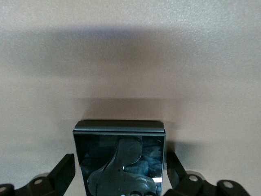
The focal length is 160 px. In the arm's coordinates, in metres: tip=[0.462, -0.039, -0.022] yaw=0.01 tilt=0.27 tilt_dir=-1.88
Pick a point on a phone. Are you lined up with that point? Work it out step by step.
Phone: at (119, 157)
Spot straight below the gripper: (121, 156)
Error right in the picture ≈ 0.003 m
Error up in the picture ≈ 0.023 m
Picture right, in the arm's axes = (cos(yaw), sin(yaw)) = (cos(0.01), sin(0.01)) = (1.000, 0.010)
Picture up, in the arm's axes = (-sin(yaw), cos(yaw)) = (-0.010, 1.000)
Move = error right × picture right + error up × picture up = 0.003 × (1.000, 0.010) + 0.023 × (-0.010, 1.000) = (0.003, 0.023) m
Target = tip + move = (0.462, -0.039) + (0.003, 0.023) = (0.465, -0.016) m
Distance to move = √(0.003² + 0.023²) = 0.023 m
Lined up (within 0.02 m)? 0.023 ≥ 0.02, so no
